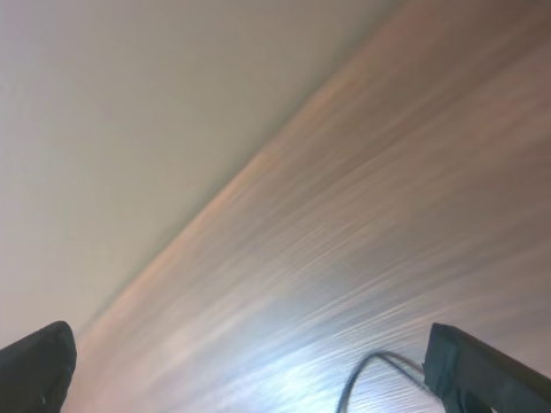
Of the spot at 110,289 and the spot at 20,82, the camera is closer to the spot at 20,82.
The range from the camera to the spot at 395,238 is thirty centimetres.
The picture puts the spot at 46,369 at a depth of eight centimetres.
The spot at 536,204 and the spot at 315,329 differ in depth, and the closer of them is the spot at 536,204.
